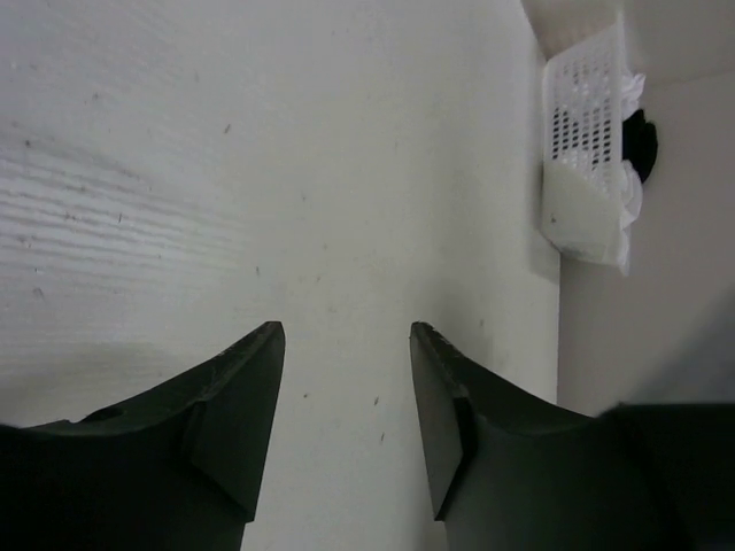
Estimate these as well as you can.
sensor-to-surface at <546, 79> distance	67.4 cm
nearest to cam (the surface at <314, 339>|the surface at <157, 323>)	the surface at <157, 323>
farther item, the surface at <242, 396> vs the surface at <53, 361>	the surface at <53, 361>
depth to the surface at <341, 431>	26.5 cm
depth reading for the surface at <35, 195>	13.7 cm
